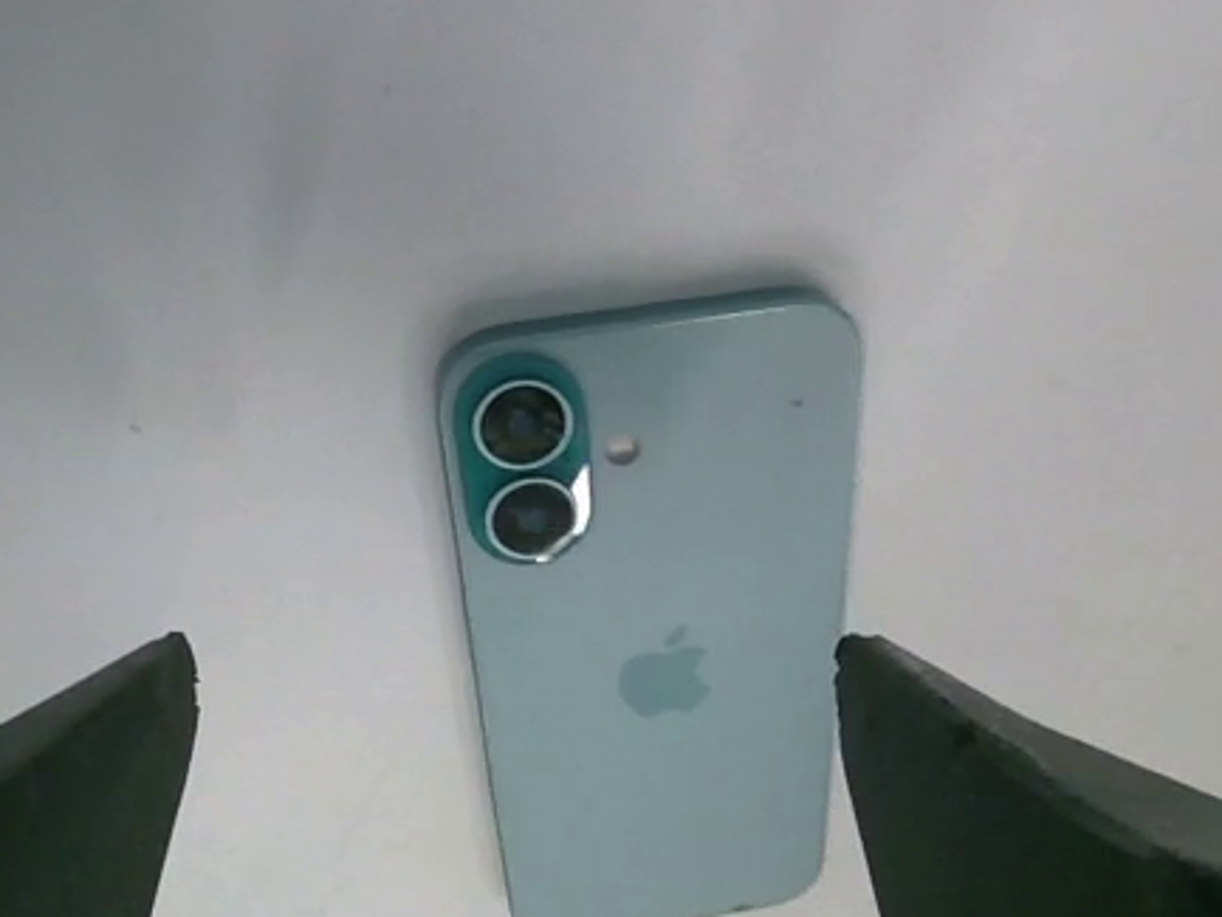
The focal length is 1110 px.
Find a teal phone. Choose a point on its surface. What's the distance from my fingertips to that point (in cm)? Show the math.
Where the fingertips would meet: at (509, 664), depth ≈ 14.9 cm
Teal phone: at (647, 461), depth ≈ 19.2 cm
Forward = object depth − fingertip depth = 19.2 − 14.9 = 4.3 cm
Right of the fingertips ≈ 2.3 cm
Down from the fingertips ≈ -3.0 cm
Distance = √(forward² + right² + down²) = √(4.3² + 2.3² + (-3.0)²) = 5.7 cm
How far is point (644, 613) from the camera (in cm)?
21.1
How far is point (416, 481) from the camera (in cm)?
19.0
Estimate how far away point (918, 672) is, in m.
0.126
